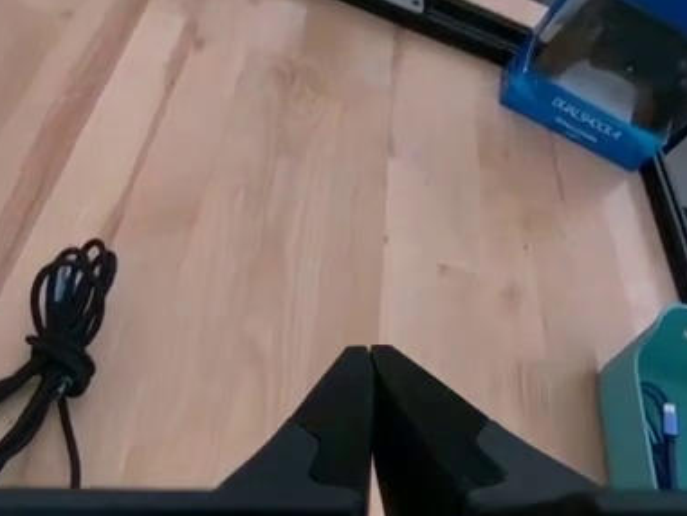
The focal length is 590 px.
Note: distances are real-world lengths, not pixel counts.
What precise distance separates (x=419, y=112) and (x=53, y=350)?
1.285 feet

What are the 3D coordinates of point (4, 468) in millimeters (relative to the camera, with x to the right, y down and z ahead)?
(-165, 102, 272)

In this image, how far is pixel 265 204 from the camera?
42.4 cm

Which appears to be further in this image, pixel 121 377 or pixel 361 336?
pixel 361 336

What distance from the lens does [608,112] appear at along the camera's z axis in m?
0.597

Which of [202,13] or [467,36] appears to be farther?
[467,36]

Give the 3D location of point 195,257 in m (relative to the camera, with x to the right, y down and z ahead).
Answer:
(-0.097, 0.000, 0.377)

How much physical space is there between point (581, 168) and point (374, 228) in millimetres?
273

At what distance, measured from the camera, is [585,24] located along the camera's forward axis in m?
0.548

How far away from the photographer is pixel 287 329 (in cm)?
37.6

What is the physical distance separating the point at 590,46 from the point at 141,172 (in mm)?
428

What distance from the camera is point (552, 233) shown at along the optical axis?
530 mm

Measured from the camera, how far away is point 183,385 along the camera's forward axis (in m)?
0.329

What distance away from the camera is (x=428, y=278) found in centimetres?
44.6

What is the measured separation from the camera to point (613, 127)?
0.605m

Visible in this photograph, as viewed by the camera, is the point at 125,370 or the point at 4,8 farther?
the point at 4,8

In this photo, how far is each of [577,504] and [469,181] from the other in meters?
0.504
